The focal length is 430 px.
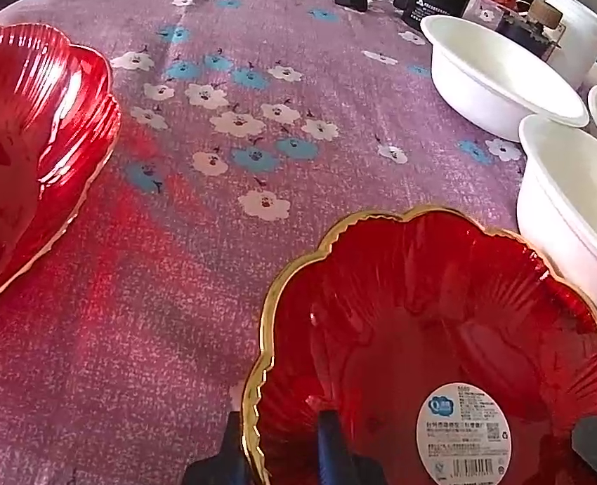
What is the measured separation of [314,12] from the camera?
13.95 inches

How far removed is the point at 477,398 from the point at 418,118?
184mm

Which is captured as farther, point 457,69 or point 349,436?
point 457,69

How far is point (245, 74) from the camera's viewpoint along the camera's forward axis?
252 mm

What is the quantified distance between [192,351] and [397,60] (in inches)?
11.18

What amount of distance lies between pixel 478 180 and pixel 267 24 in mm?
196

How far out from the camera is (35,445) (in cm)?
10.1

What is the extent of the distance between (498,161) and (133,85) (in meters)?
0.229

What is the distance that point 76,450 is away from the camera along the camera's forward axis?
0.343ft

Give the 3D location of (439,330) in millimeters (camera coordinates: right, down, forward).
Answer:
(57, 34, 164)

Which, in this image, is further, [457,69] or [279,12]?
[279,12]

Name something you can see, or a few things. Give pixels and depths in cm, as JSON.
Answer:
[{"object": "smaller red gold-rimmed plate", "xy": [433, 365], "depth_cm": 15.4}, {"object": "counter", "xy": [173, 288], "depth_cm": 14.9}]

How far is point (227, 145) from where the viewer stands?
0.678 ft

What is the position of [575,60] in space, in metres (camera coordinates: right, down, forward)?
(0.308, -0.219, 0.382)

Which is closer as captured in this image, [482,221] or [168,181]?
[168,181]

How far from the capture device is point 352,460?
0.293ft

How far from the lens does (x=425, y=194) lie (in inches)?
8.52

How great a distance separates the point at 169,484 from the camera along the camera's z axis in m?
0.106
